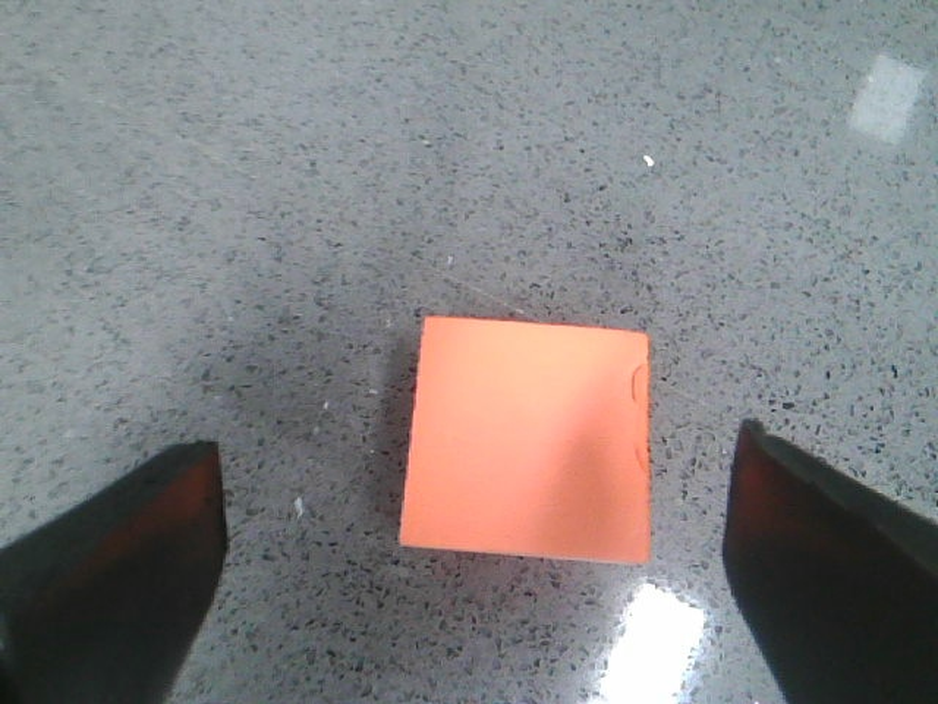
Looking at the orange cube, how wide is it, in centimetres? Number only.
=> 6.0
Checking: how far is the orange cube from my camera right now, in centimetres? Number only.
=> 18.2
